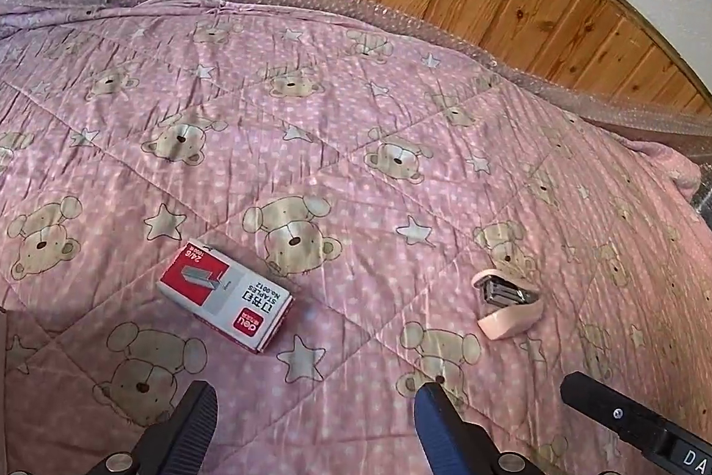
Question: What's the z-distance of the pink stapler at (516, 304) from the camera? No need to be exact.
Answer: 24 cm

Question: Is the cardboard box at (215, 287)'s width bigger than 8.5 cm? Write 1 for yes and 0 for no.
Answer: 0

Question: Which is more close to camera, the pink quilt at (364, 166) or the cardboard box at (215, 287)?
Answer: the cardboard box

